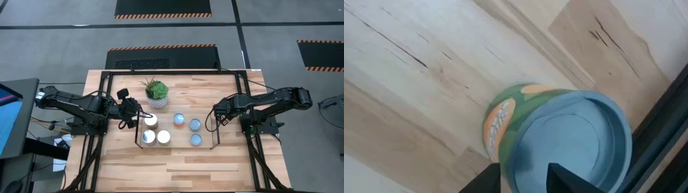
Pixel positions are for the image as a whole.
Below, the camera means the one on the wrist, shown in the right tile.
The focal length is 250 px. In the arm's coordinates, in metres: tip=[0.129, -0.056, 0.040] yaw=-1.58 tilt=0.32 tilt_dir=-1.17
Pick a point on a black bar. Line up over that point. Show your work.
Black bar: pixel (687, 108)
Spot straight below the gripper: (519, 168)
Offset right in the image ≈ 0.160 m
Offset up in the image ≈ 0.018 m
Image right, in the arm's axes = (cos(yaw), sin(yaw)) = (cos(-1.58), sin(-1.58)) = (-0.009, -1.000)
Image up, in the arm's axes = (-sin(yaw), cos(yaw)) = (1.000, -0.009)
Move = offset right × image right + offset up × image up = 0.160 × (-0.009, -1.000) + 0.018 × (1.000, -0.009) = (0.017, -0.160) m
Target = tip + move = (0.129, -0.056) + (0.017, -0.160) = (0.146, -0.216) m
Length of the move = √(0.017² + (-0.160)²) = 0.161 m
Lined up to begin with (within 0.02 m)? 0.161 ≥ 0.02, so no
